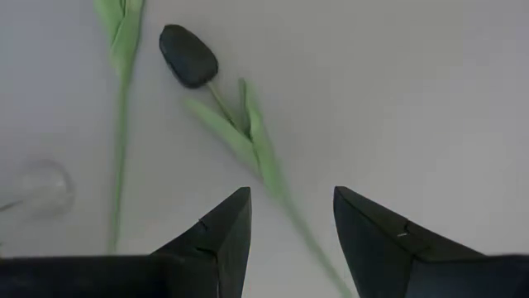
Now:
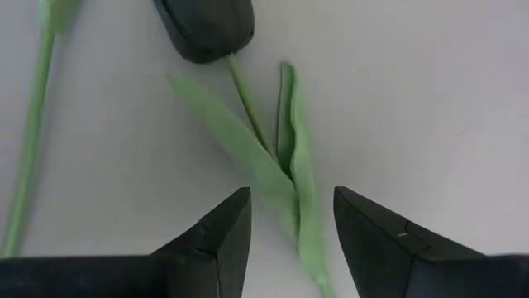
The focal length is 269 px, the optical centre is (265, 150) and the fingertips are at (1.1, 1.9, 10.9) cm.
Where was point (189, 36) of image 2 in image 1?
[183, 78]
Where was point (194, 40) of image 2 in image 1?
[186, 80]
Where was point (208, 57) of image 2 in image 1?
[196, 86]
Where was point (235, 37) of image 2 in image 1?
[207, 74]
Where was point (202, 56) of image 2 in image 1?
[192, 86]
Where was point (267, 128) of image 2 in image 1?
[236, 118]
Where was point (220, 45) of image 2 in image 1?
[200, 79]
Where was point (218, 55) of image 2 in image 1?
[201, 83]
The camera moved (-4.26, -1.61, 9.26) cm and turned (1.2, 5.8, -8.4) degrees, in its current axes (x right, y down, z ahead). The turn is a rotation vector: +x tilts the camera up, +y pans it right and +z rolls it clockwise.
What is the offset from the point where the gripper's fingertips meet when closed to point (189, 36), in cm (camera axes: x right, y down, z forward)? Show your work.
Same point in image 1: (183, 78)
Lens distortion: small
Corrected for the turn = (183, 78) rotated by (-1.2, -5.8, 8.4) degrees = (164, 68)
Disparity in y = 68 - 36 = 32 px
Pixels from centre = 68 - 150 = -82 px
Depth = (focal length * move down - pixels from centre * move ahead) / disparity = (269 * (-1.61) - (-82) * 9.26) / 32 = (-433.09 - (-759.32)) / 32 = 326.23 / 32 = 10.2 cm
Right of the camera = (x - centre x) * depth / focal length = (189 - 265) * 10.2 / 269 = -2.9 cm
Down from the camera = (y - centre y) * depth / focal length = (36 - 150) * 10.2 / 269 = -4.3 cm
Offset = (right, down, depth) - fingertips = (-2.9, -4.3, 10.2) - (1.1, 1.9, 10.9) = (-4.0, -6.2, -0.7) cm
Between the fingers? no
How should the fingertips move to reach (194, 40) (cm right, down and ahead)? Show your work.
Same point in image 1: (186, 80)
Lens distortion: small
Corrected for the turn = (186, 80) rotated by (-1.2, -5.8, 8.4) degrees = (167, 71)
Disparity in y = 71 - 40 = 31 px
Pixels from centre = 71 - 150 = -79 px
Depth = (focal length * move down - pixels from centre * move ahead) / disparity = (269 * (-1.61) - (-79) * 9.26) / 31 = (-433.09 - (-731.54)) / 31 = 298.45 / 31 = 9.6 cm
Right of the camera = (x - centre x) * depth / focal length = (194 - 265) * 9.6 / 269 = -2.5 cm
Down from the camera = (y - centre y) * depth / focal length = (40 - 150) * 9.6 / 269 = -3.9 cm
Offset = (right, down, depth) - fingertips = (-2.5, -3.9, 9.6) - (1.1, 1.9, 10.9) = (-3.6, -5.8, -1.3) cm
Between the fingers? no
